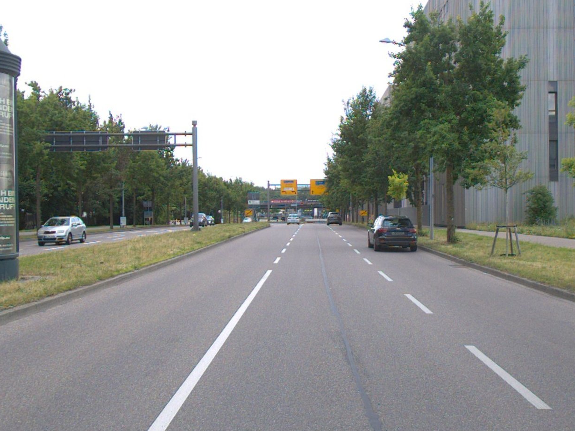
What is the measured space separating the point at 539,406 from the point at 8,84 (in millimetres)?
12710

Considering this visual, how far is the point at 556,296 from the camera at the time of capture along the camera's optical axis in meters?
14.2

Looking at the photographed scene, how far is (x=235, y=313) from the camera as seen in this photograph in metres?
11.5

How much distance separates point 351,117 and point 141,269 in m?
55.4

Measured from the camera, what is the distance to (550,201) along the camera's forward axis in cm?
5855

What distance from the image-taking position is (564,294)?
14.4 m

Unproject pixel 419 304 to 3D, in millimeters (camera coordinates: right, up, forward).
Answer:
(2266, -1460, 12873)

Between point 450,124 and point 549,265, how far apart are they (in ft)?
42.4

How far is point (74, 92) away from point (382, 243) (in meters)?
33.9

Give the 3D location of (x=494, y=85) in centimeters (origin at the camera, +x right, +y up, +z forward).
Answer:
(944, 565, 3398)

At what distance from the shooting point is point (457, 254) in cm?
2575

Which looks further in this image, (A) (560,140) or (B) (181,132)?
(A) (560,140)

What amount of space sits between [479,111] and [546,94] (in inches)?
1353

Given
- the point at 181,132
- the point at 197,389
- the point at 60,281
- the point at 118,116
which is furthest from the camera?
the point at 118,116

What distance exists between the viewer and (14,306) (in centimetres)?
1111

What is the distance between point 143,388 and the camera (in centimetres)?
663

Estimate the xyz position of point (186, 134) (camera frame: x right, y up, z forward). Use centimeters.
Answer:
(-668, 510, 5046)

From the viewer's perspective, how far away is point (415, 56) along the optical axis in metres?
32.9

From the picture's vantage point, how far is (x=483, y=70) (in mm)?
34950

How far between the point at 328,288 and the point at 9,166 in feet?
22.3

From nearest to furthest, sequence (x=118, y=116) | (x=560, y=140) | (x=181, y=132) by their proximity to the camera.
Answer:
(x=181, y=132) → (x=560, y=140) → (x=118, y=116)

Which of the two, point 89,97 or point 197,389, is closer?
point 197,389

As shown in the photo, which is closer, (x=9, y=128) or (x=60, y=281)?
(x=60, y=281)
